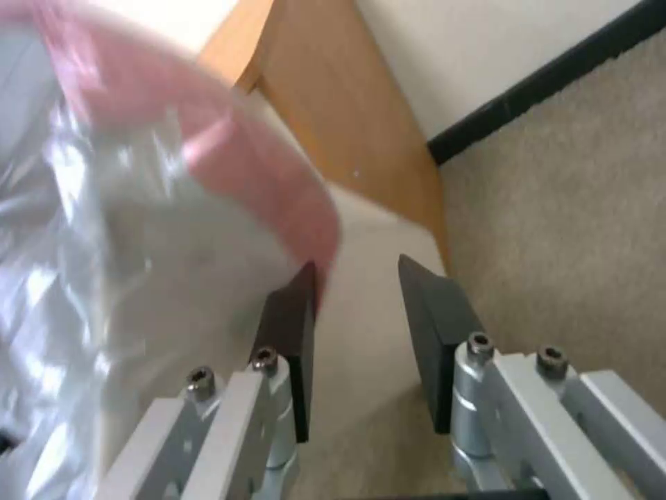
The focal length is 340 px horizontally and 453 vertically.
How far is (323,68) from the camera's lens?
0.40 meters

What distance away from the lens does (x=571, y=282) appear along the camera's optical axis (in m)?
0.48

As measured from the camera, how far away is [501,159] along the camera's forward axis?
0.64 meters

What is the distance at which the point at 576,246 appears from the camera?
49.4 centimetres

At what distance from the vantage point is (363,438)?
0.57 meters

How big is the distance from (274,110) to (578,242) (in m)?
0.46

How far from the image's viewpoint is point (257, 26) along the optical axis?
1.132ft

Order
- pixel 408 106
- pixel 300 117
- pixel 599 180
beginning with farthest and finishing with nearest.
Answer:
pixel 408 106 → pixel 599 180 → pixel 300 117

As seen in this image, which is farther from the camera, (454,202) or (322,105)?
(454,202)

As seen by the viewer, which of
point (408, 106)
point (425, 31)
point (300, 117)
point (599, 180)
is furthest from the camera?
point (408, 106)

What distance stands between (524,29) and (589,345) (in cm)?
39.5

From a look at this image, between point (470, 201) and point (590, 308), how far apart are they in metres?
0.25

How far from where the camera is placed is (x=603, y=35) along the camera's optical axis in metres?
0.56

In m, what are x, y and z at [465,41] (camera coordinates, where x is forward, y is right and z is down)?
(0.587, 0.230, -0.274)

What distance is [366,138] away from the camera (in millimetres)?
456

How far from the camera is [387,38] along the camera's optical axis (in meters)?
0.60

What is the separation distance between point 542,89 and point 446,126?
17.4cm

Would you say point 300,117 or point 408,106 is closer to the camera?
point 300,117

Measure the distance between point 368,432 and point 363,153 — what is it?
352mm

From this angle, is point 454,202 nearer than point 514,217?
No

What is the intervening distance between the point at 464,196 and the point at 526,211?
12.1cm

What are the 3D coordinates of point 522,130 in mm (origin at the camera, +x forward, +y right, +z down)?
(636, 356, -171)

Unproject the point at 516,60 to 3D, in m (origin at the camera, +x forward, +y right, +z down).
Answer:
(0.597, 0.324, -0.254)
